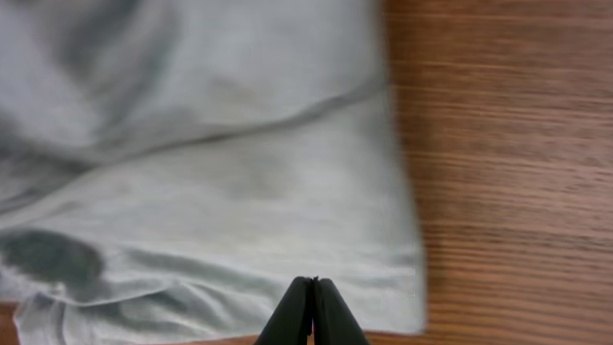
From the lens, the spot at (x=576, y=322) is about 16.1 cm away.
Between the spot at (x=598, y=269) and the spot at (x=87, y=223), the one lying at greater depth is the spot at (x=87, y=223).
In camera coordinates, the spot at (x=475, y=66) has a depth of 10.5 cm.
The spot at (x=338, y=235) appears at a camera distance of 15.3 cm.
